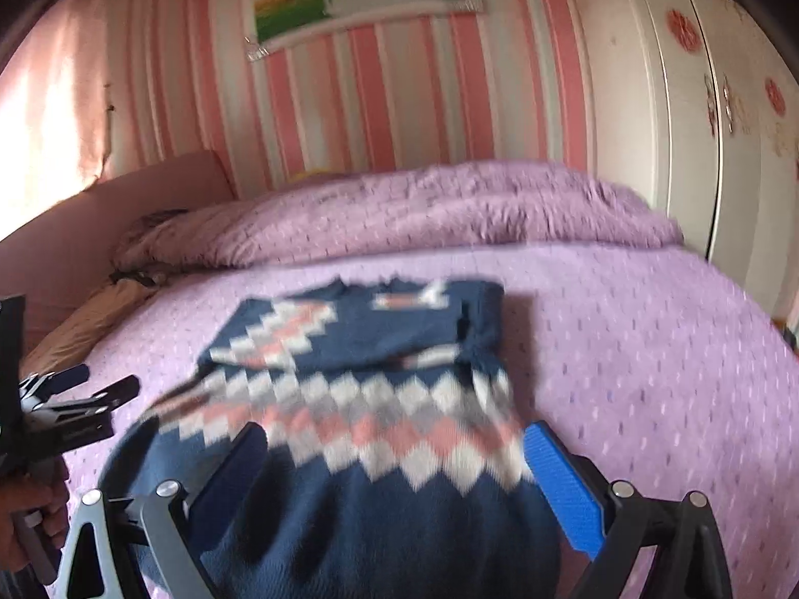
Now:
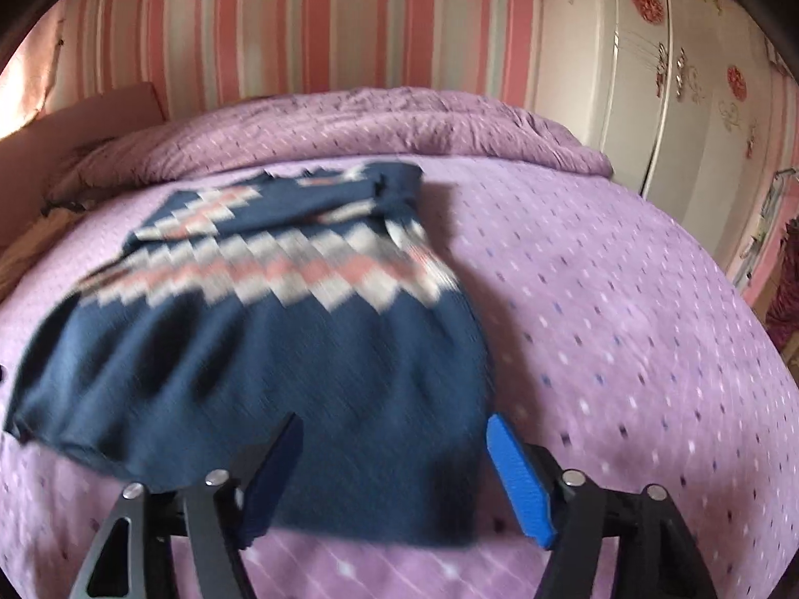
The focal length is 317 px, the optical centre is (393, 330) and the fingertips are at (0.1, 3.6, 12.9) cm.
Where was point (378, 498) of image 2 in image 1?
out of view
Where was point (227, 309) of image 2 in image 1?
[315, 476]
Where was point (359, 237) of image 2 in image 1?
[445, 392]
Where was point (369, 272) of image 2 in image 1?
[456, 445]
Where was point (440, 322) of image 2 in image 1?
[518, 511]
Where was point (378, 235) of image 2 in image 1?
[464, 390]
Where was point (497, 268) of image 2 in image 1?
[578, 421]
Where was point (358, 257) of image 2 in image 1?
[444, 422]
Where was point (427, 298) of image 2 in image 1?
[508, 482]
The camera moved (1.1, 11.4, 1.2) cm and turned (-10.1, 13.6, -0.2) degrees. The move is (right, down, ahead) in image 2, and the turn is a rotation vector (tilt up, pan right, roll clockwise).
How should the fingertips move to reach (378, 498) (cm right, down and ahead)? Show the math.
Match in image 1: out of view, so can't triangulate
Depth by eye ~ 14.0 cm
Right of the camera ~ -0.8 cm
Down from the camera ~ 8.3 cm
Offset = (right, down, depth) - fingertips = (-0.8, 8.3, 14.0) - (0.1, 3.6, 12.9) = (-0.9, 4.7, 1.1) cm
Would the fingertips close on that exact spot? no
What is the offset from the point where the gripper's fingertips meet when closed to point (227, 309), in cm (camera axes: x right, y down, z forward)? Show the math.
Match in image 1: (315, 476)
Lens distortion: too large to triangulate
Depth by eye ~ 26.3 cm
Right of the camera ~ -15.4 cm
Down from the camera ~ -2.0 cm
Offset = (right, down, depth) - fingertips = (-15.4, -2.0, 26.3) - (0.1, 3.6, 12.9) = (-15.5, -5.6, 13.4) cm
Would the fingertips close on that exact spot? no
